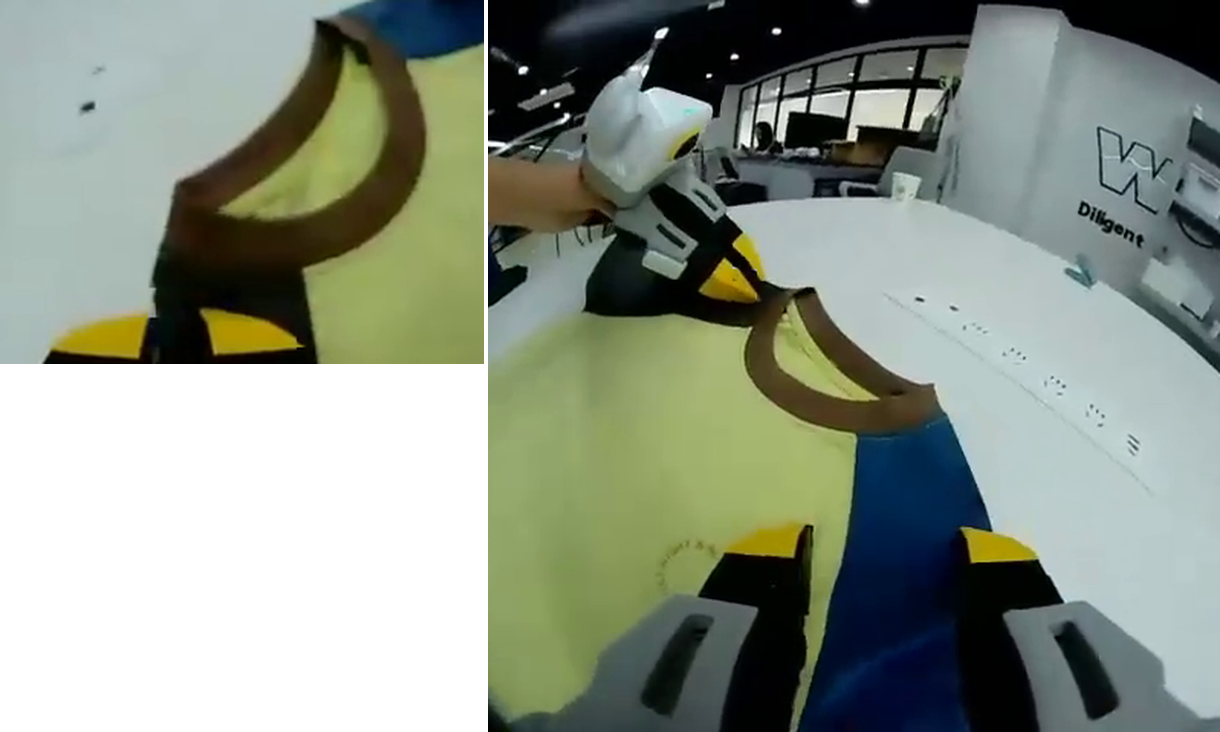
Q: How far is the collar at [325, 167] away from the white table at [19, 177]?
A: 163 millimeters.
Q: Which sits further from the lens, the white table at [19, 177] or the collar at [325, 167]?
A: The white table.
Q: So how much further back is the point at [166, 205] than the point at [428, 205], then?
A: 29 millimeters.
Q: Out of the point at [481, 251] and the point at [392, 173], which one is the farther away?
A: The point at [392, 173].
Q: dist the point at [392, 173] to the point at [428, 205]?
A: 20 millimeters.
